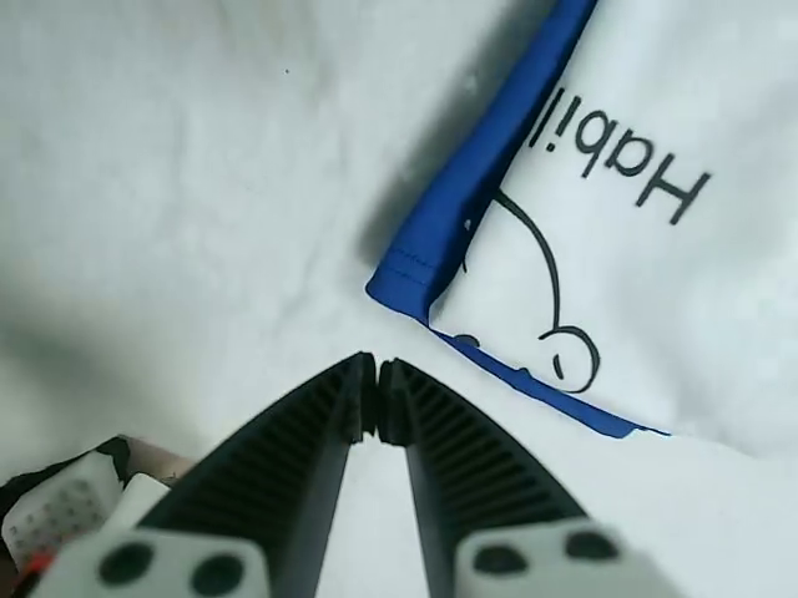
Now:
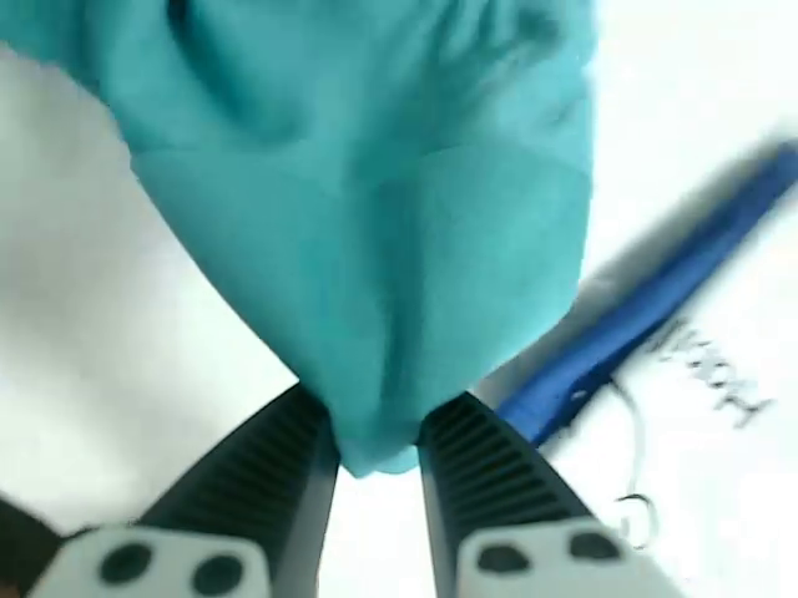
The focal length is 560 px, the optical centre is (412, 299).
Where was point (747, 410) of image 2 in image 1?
[678, 197]
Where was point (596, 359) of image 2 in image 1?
[478, 174]
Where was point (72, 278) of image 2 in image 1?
out of view
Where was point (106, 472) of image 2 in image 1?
[11, 418]
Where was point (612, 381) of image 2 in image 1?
[503, 196]
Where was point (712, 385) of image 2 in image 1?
[624, 172]
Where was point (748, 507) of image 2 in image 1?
[713, 320]
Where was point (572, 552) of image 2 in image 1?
on the gripper
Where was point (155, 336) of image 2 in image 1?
out of view
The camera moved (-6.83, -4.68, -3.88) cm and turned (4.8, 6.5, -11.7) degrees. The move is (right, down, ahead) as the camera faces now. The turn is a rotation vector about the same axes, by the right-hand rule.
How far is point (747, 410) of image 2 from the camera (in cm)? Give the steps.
In image 1: (678, 197)
Lens distortion: small
Corrected for the turn = (678, 197) rotated by (-4.8, -6.5, 11.7) degrees = (612, 295)
Disparity in x = 612 - 747 = -135 px
Pixels from centre = 612 - 412 = 200 px
Depth = (focal length * move right - pixels from centre * move ahead) / disparity = (560 * (-6.83) - 200 * (-3.88)) / (-135) = (-3824.8 - (-776)) / (-135) = -3048.8 / (-135) = 22.6 cm
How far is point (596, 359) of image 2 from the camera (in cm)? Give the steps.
In image 1: (478, 174)
Lens distortion: small
Corrected for the turn = (478, 174) rotated by (-4.8, -6.5, 11.7) degrees = (433, 232)
Disparity in x = 433 - 596 = -163 px
Pixels from centre = 433 - 412 = 21 px
Depth = (focal length * move right - pixels from centre * move ahead) / disparity = (560 * (-6.83) - 21 * (-3.88)) / (-163) = (-3824.8 - (-81.48)) / (-163) = -3743.32 / (-163) = 23.0 cm
